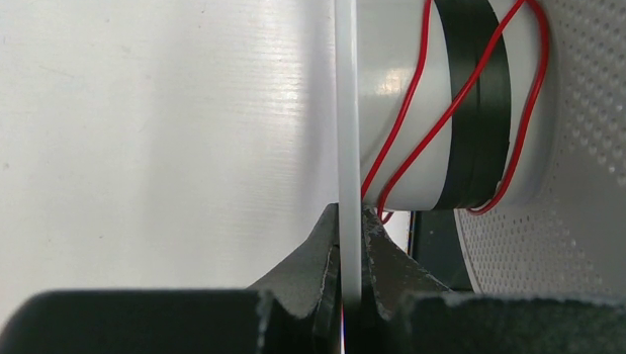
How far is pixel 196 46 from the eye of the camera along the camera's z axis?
0.33 meters

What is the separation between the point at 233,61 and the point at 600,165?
0.910ft

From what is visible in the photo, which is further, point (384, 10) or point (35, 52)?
point (35, 52)

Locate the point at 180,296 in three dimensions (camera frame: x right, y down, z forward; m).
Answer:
(-0.010, 0.009, 0.034)

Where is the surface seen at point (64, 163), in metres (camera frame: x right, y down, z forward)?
(-0.181, -0.010, 0.337)

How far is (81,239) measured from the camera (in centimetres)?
34.3

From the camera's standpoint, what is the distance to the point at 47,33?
32.8 centimetres

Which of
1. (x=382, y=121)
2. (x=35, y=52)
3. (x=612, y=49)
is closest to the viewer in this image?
(x=612, y=49)

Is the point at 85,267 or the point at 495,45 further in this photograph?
the point at 85,267

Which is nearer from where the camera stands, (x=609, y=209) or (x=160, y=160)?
(x=609, y=209)

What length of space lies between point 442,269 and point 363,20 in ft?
0.90

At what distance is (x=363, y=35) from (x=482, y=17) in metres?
0.04

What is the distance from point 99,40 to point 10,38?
5.9cm

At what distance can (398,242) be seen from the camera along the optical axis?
0.36 meters

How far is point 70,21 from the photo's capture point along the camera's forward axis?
32.8cm

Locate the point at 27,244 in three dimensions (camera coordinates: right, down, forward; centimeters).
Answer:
(-20.8, 4.9, 34.1)

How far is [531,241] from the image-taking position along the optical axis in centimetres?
14.6

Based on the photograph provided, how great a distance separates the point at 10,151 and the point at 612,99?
37.3 centimetres

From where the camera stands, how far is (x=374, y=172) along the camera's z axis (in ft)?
0.44

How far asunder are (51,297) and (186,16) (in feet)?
1.08

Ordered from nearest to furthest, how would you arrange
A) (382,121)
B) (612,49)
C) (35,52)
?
(612,49), (382,121), (35,52)

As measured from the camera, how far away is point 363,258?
94mm

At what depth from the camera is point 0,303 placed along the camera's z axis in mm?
344
